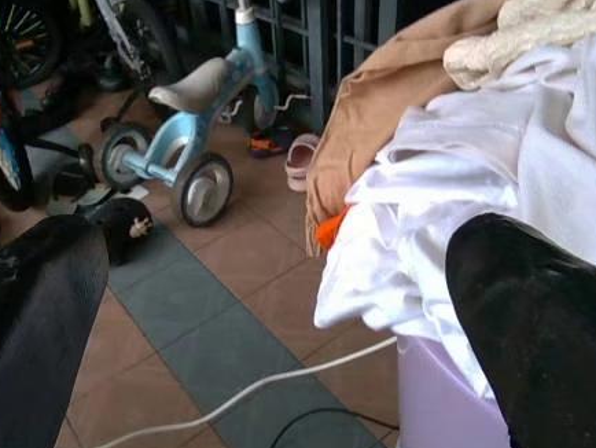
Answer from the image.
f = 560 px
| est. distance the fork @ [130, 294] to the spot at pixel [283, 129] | No fork in view |
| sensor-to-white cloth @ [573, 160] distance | 23.1 centimeters |
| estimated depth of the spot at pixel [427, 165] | 31.1 centimeters |
